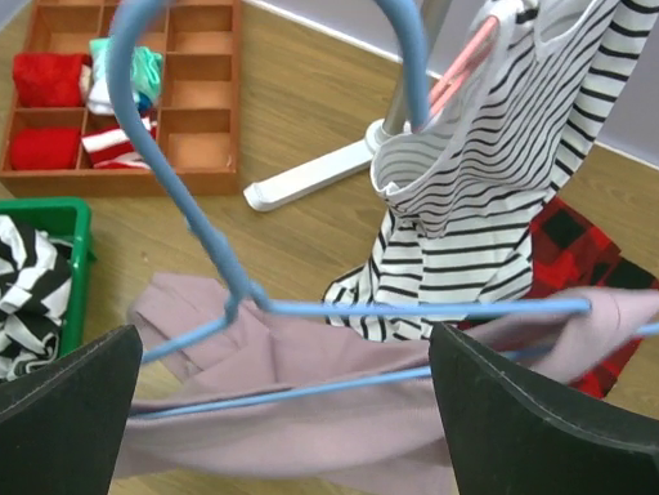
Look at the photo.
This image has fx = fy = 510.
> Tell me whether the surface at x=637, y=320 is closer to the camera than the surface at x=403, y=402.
Yes.
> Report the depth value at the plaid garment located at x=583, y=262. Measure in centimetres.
About 56.2 cm.
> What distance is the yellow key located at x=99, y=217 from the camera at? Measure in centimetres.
Not found.
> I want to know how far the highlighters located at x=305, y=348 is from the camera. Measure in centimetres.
Highlighters not visible.
